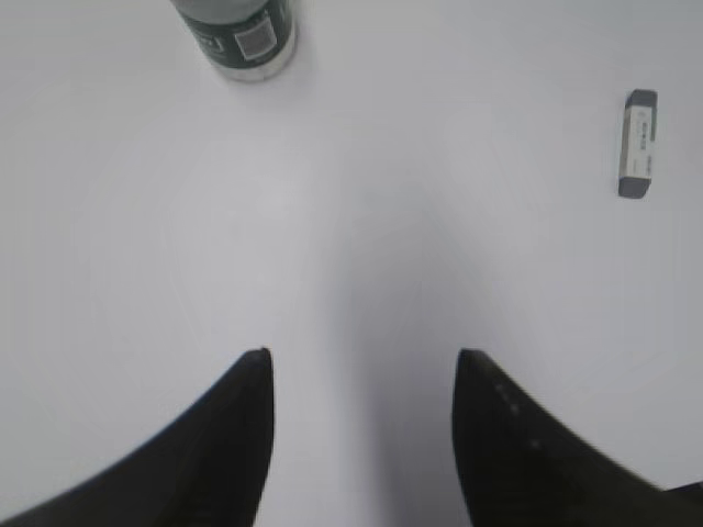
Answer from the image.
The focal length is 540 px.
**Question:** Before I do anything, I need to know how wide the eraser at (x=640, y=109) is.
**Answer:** 0.017 m.

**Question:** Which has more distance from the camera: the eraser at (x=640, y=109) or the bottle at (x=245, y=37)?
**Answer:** The eraser.

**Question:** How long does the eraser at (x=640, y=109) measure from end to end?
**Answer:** 0.066 m.

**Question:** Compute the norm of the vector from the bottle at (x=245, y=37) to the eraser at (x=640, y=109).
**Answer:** 0.240 m.

